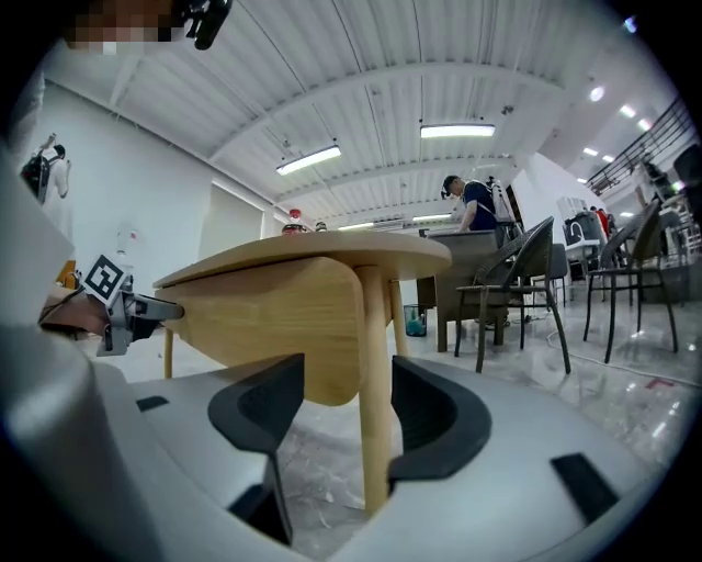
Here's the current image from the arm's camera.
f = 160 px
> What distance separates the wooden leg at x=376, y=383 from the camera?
0.5 feet
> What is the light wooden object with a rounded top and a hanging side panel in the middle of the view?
It is a wooden table with a folding leaf.
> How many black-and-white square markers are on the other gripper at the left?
There is one black-and-white square marker on it.
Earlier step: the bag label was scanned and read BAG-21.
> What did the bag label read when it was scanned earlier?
It read BAG-21.
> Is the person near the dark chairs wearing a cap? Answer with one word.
Yes
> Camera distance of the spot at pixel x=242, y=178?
9.2 feet
